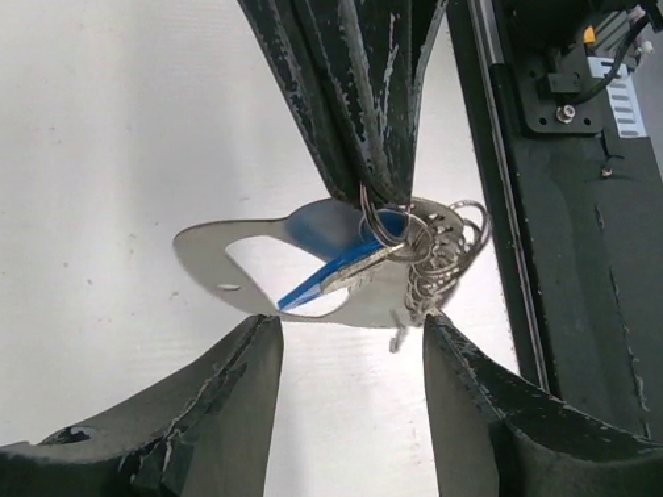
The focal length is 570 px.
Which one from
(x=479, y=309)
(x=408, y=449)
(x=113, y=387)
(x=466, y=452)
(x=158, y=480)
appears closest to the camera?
(x=158, y=480)

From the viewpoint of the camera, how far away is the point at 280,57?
10.2 cm

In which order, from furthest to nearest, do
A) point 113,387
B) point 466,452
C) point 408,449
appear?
point 408,449 → point 113,387 → point 466,452

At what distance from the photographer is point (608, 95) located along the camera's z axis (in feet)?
1.487

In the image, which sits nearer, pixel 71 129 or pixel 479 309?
pixel 71 129

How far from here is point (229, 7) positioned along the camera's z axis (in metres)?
0.398

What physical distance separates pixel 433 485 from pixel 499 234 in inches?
6.94

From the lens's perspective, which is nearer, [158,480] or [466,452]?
[158,480]

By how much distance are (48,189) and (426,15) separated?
0.288 m

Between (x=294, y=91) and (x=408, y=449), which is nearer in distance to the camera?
(x=294, y=91)

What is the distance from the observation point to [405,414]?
349mm

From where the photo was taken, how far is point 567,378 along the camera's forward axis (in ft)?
1.248

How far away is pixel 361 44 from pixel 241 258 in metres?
0.267

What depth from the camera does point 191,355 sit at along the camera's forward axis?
1.090ft

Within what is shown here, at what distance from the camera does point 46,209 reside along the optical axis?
0.337m

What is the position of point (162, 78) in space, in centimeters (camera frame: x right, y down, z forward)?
(-10.9, -10.9, 37.4)

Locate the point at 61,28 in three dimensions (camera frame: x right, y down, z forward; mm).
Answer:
(-171, -139, 368)

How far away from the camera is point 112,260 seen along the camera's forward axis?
337 mm

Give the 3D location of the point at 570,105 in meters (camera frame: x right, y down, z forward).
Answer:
(0.184, -0.110, 0.433)

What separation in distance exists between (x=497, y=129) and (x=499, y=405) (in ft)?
1.237

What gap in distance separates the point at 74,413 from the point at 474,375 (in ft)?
0.907

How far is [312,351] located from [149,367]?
0.094m

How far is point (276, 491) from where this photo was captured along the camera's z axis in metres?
0.322
